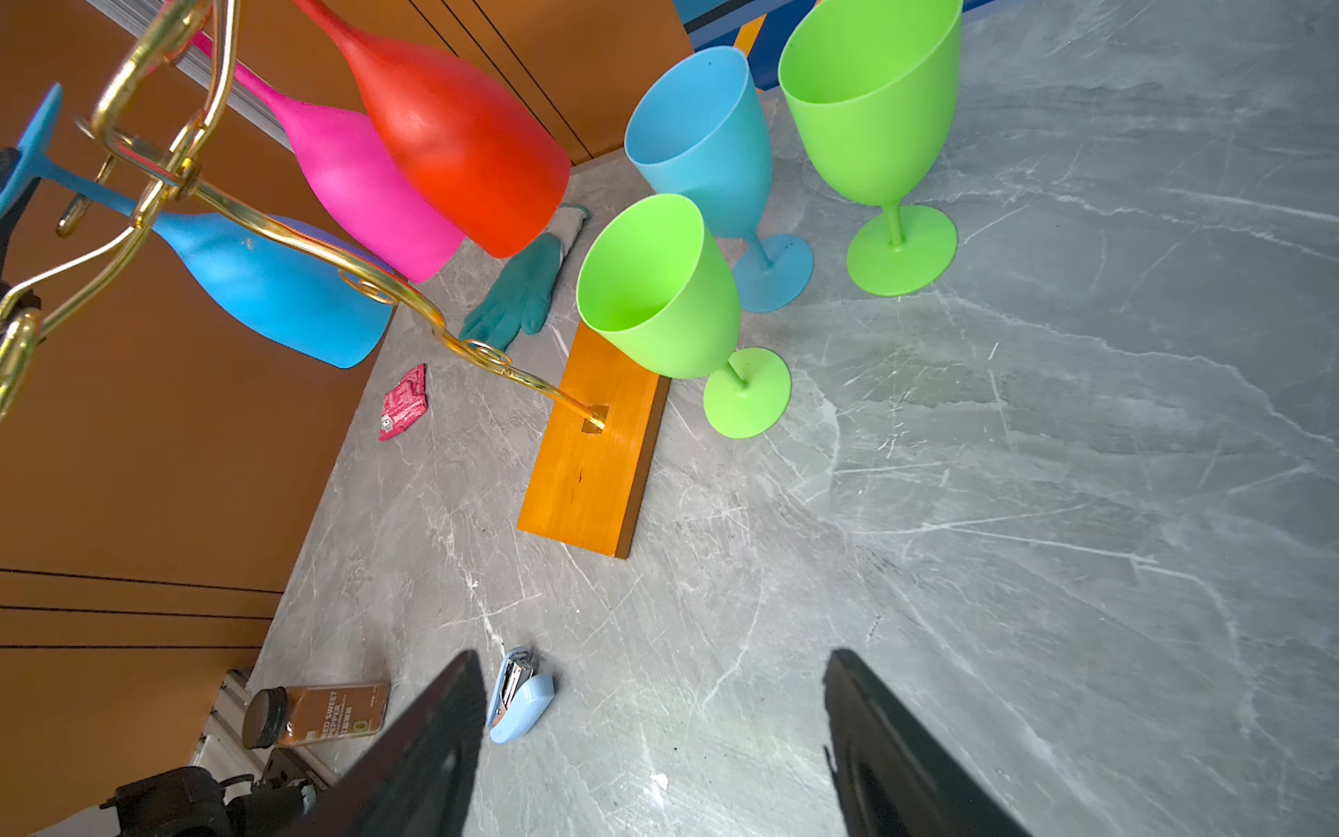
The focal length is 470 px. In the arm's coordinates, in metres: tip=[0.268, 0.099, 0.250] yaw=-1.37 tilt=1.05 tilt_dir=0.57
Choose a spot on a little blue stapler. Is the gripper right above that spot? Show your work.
Little blue stapler: at (523, 690)
Spot straight below the gripper: (861, 665)
Gap right in the picture ≈ -0.246 m
Gap up in the picture ≈ -0.014 m
Picture right, in the arm's axes = (cos(yaw), sin(yaw)) = (cos(-1.37), sin(-1.37)) = (0.199, -0.980)
Picture up, in the arm's axes = (-sin(yaw), cos(yaw)) = (0.980, 0.199)
Move = gap right · picture right + gap up · picture up = -0.246 · (0.199, -0.980) + (-0.014) · (0.980, 0.199) = (-0.063, 0.238) m
Target = tip + move = (0.268, 0.099) + (-0.063, 0.238) = (0.205, 0.337) m
Length of the move = √((-0.063)² + 0.238²) = 0.246 m
Lined up (within 0.02 m)? 0.246 ≥ 0.02, so no
